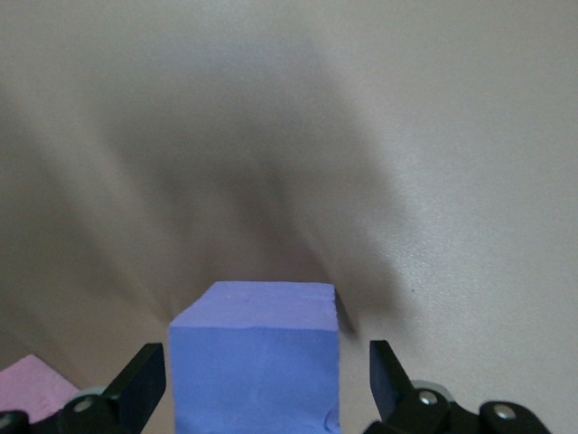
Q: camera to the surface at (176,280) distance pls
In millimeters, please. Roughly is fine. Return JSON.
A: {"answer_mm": 177}
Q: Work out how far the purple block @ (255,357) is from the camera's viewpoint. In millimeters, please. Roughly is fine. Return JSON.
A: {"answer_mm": 120}
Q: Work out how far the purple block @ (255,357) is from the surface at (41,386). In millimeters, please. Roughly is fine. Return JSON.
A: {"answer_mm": 140}
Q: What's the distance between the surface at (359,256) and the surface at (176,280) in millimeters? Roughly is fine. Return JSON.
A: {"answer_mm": 92}
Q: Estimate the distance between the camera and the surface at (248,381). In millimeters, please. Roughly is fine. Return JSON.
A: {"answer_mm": 121}
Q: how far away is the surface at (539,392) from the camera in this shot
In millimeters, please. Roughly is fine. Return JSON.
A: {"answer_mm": 164}
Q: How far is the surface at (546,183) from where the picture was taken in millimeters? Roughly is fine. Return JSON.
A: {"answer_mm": 155}
